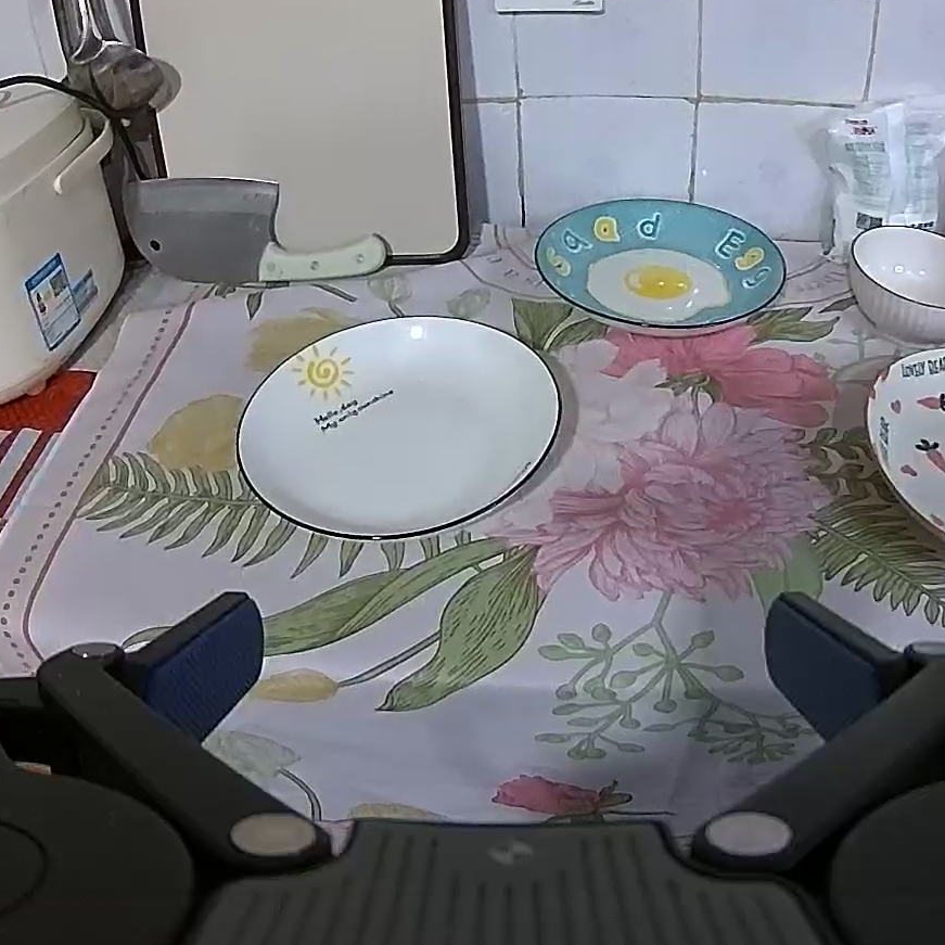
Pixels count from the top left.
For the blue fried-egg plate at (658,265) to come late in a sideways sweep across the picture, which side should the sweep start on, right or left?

left

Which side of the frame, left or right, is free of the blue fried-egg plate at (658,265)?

left

